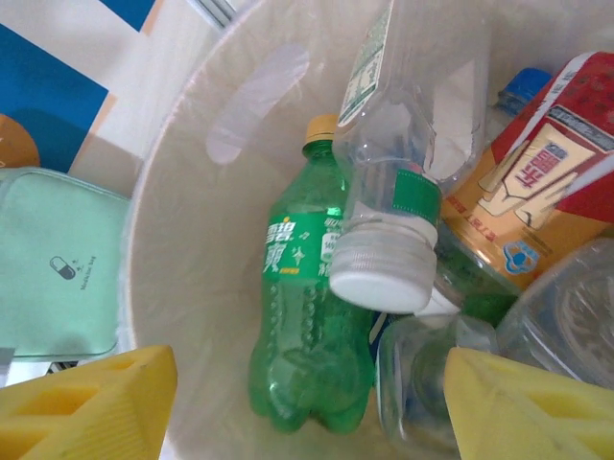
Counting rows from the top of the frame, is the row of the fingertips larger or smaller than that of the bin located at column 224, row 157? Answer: Larger.
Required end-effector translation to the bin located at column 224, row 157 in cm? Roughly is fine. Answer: Left 5 cm / up 1 cm / forward 17 cm.
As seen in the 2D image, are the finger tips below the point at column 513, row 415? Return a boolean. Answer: False.
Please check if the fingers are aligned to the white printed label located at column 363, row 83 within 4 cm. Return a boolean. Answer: False
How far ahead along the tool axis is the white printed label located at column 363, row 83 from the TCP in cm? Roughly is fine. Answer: 12 cm.
